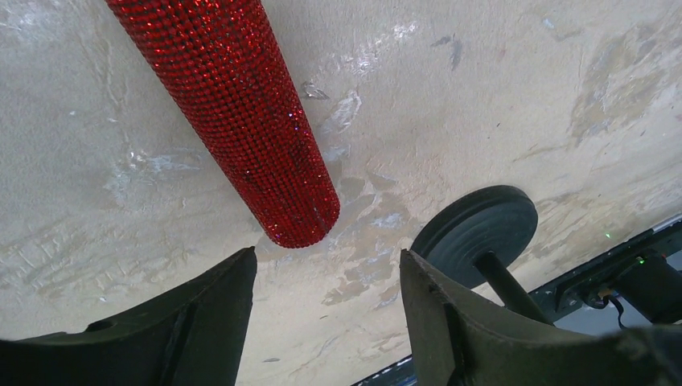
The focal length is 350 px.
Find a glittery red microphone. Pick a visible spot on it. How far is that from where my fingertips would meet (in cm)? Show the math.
Where the fingertips would meet: at (327, 252), depth: about 14.8 cm
Glittery red microphone: at (204, 40), depth: about 9.1 cm
Ahead = object depth - fingertip depth = 9.1 - 14.8 = -5.7 cm
Right of the fingertips: about -3.0 cm
Down from the fingertips: about -6.6 cm
Straight-line distance = sqrt(ahead^2 + right^2 + down^2) = sqrt((-5.7)^2 + (-3.0)^2 + (-6.6)^2) = 9.2 cm
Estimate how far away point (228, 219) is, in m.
0.182
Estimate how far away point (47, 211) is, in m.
0.145
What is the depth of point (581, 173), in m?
0.275
